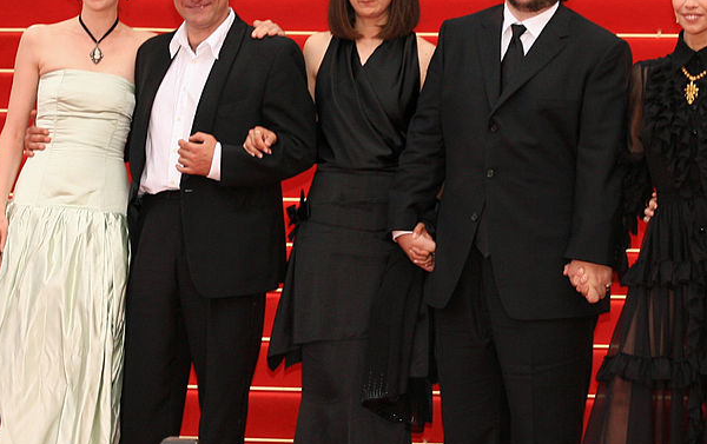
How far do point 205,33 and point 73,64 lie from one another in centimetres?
42

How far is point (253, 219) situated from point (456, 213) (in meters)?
0.74

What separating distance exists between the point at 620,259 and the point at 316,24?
6.05 m

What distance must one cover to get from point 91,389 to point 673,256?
188 centimetres

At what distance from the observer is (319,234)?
963 cm

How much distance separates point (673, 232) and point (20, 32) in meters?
6.75

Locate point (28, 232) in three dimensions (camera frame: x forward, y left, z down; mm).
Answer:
(9870, 953, 31)

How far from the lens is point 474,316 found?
9.24 m

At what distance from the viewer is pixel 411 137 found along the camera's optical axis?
9384 mm

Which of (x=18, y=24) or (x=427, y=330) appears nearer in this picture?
(x=427, y=330)

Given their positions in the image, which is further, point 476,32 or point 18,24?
point 18,24

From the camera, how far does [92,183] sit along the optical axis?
9.88 meters

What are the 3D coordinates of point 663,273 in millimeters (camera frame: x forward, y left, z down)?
(8773, -812, 136)

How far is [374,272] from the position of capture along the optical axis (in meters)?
9.58

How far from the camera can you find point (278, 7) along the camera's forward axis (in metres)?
15.0

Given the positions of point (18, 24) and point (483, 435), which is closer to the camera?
point (483, 435)

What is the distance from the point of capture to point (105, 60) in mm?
10037

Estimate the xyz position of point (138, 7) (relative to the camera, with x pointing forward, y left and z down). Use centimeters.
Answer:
(1515, 97, -97)

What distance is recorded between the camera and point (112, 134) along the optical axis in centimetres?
994

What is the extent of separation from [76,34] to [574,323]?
1.93 metres

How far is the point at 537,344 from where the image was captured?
9.04 m
